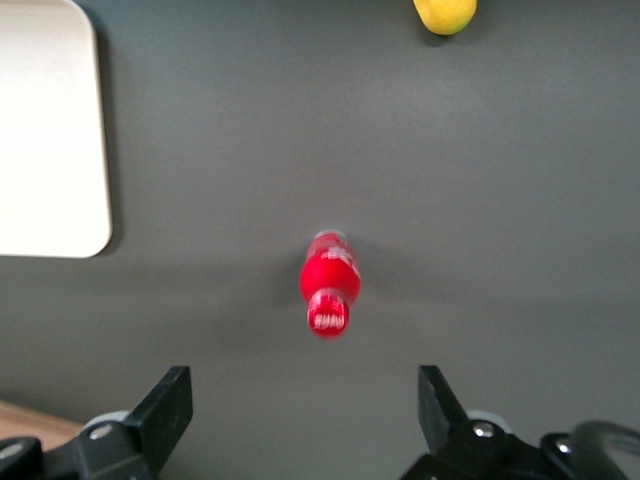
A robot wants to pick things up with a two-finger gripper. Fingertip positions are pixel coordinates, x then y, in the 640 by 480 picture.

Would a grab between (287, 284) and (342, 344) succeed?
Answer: Yes

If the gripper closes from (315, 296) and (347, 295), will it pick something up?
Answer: No

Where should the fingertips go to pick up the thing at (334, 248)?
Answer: [[295, 295], [366, 295]]

